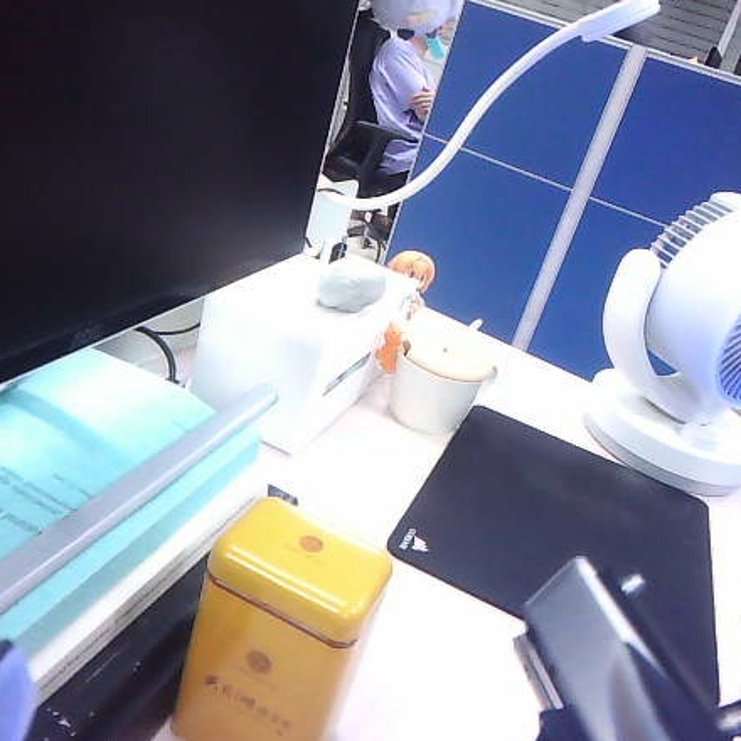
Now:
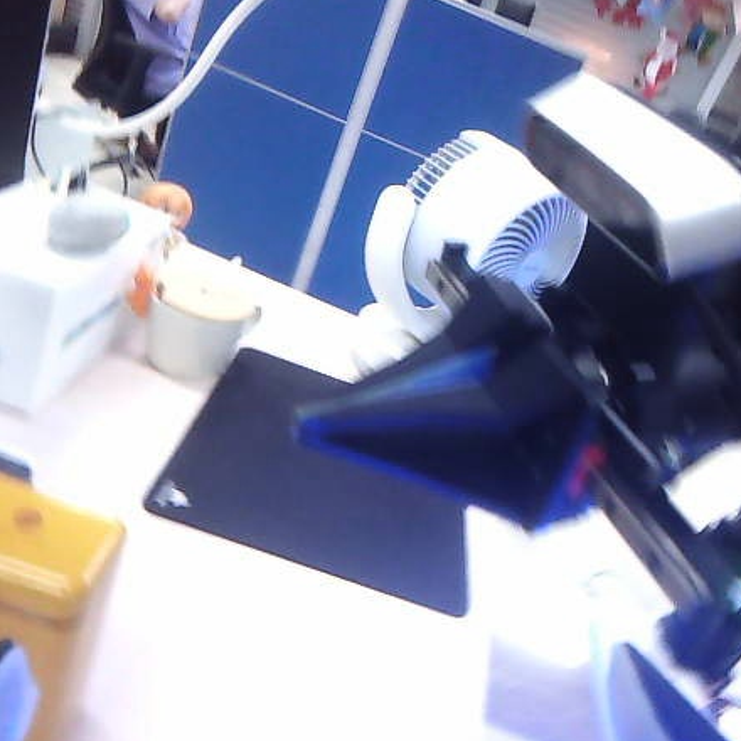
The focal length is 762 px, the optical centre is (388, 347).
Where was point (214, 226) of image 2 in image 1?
[445, 290]
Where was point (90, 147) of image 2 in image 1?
[347, 220]
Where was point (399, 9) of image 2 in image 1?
[632, 77]
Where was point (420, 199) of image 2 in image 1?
[666, 263]
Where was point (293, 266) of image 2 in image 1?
[512, 331]
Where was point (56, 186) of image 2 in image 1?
[320, 253]
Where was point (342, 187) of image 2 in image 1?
[567, 254]
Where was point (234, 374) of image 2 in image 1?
[469, 431]
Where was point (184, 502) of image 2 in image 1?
[424, 550]
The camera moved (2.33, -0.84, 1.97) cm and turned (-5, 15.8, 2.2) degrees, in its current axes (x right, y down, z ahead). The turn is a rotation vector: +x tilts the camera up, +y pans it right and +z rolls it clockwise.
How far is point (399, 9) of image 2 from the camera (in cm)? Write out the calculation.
Match in image 1: (632, 77)
Lens distortion: small
Corrected for the turn = (632, 77) rotated by (5, -15.8, -2.2) degrees = (407, 9)
Shift in x = 407 - 399 = 8 px, too small to triangulate
Estimated depth ≈ 241.3 cm
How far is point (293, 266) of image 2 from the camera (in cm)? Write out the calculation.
Match in image 1: (512, 331)
Lens distortion: small
Corrected for the turn = (512, 331) rotated by (5, -15.8, -2.2) degrees = (298, 263)
Shift in x = 298 - 293 = 5 px, too small to triangulate
Estimated depth ≈ 278.1 cm
